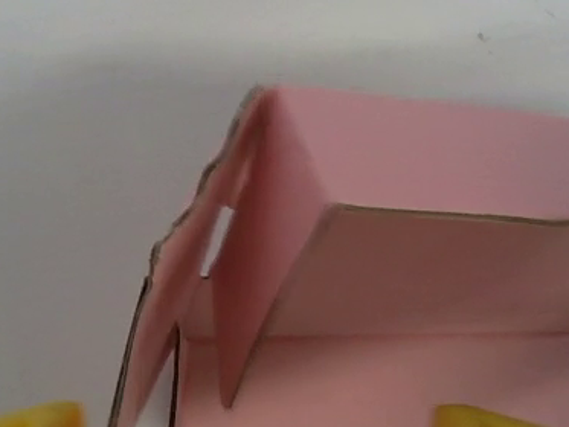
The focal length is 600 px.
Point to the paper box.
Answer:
(420, 287)

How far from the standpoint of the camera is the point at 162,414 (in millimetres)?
173

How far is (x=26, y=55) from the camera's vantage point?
0.19m

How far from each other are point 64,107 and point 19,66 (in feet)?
0.07

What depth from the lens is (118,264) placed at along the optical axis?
183mm

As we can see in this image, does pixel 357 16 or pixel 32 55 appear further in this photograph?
pixel 357 16

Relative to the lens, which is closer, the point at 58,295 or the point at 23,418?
the point at 23,418

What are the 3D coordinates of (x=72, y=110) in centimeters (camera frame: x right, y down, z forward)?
(-7.0, -3.4, 19.2)

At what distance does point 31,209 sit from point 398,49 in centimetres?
15.4

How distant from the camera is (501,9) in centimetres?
26.9

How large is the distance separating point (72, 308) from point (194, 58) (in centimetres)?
9.7

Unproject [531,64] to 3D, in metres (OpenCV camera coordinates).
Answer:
(0.107, -0.065, 0.266)

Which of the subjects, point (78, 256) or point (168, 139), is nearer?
point (78, 256)

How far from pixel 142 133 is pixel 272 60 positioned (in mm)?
58

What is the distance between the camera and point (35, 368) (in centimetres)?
16.7

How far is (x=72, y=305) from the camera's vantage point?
175mm

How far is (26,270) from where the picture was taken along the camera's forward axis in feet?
0.57

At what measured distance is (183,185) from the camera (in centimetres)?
19.7
